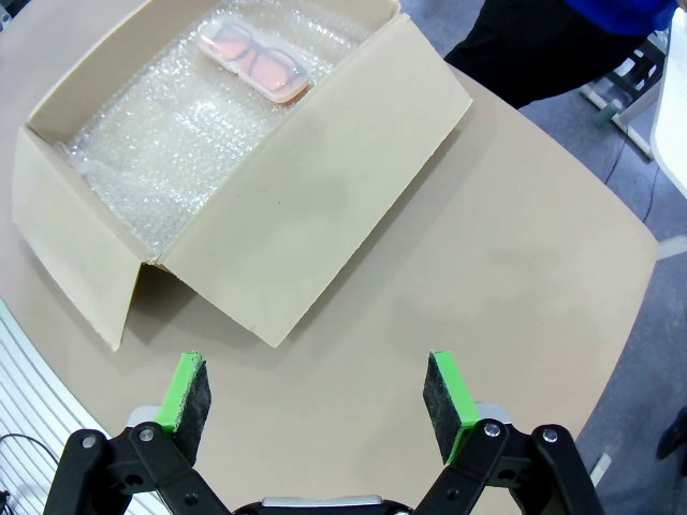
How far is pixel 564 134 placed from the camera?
132.7cm

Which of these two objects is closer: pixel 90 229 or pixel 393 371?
pixel 90 229

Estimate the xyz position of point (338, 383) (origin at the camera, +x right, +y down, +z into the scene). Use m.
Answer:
(-0.005, 0.116, 0.370)

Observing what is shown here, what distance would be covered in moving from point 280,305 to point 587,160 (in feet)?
4.896

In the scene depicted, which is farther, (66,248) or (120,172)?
(120,172)

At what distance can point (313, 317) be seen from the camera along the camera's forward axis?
38.1 cm

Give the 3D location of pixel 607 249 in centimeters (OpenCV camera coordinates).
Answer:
(32.5, -1.9, 40.6)

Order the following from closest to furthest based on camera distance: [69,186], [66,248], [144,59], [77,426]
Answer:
[69,186] → [66,248] → [77,426] → [144,59]

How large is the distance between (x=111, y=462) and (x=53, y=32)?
731 mm

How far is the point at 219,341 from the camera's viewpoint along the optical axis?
37.3 cm

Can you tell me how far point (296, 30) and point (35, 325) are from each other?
0.492m

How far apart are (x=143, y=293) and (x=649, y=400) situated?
173.0 cm

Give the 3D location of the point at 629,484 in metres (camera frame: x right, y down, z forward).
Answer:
(1.167, 0.897, 1.096)

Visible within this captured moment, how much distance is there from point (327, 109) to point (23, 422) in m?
0.518

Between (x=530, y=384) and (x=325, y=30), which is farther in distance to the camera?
(x=325, y=30)

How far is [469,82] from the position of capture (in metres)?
0.443

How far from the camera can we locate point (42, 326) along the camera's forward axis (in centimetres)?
36.7

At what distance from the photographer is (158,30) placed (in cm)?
38.6

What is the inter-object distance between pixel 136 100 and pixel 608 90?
183.8 cm

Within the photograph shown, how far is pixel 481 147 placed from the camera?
42.2cm

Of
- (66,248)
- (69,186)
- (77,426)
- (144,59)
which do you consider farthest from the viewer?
(144,59)

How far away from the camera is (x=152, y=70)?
0.413 metres

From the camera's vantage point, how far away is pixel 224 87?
41.5 centimetres
